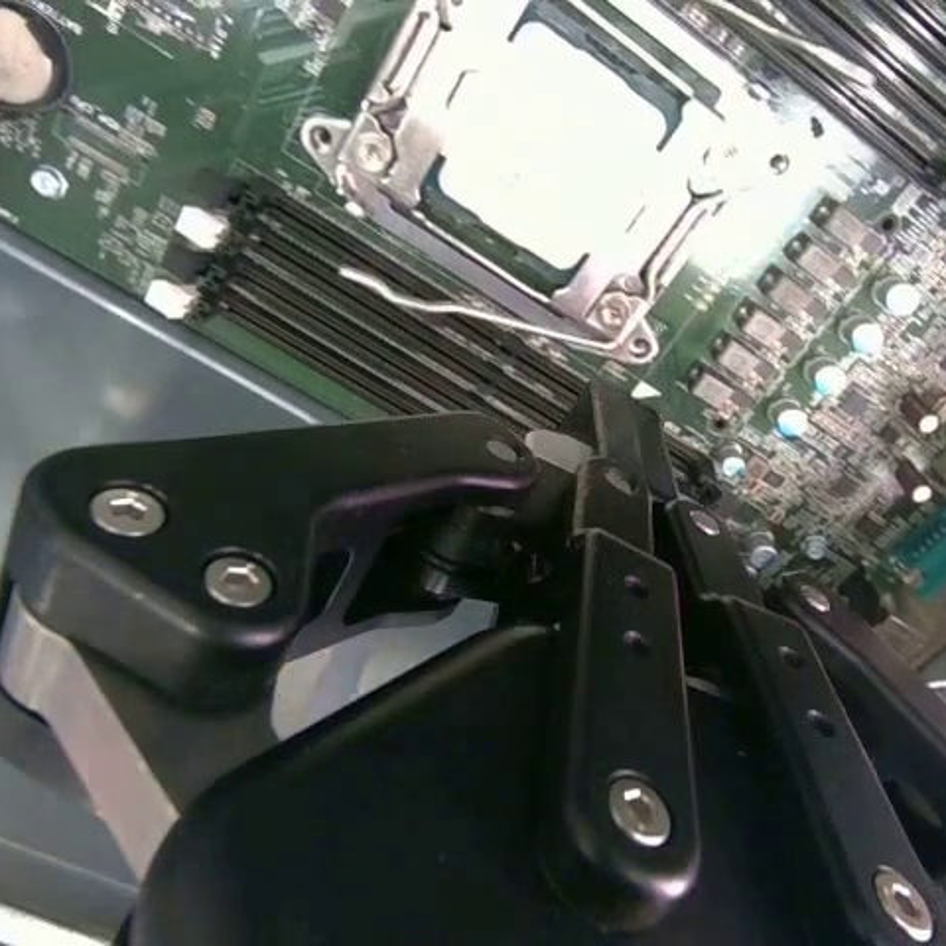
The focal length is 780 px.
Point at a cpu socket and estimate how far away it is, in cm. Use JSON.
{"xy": [542, 146], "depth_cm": 18.1}
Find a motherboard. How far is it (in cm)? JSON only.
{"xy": [844, 231], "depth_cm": 19.0}
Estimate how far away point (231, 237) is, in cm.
18.7
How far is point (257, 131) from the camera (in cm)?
18.8
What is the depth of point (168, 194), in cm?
19.5
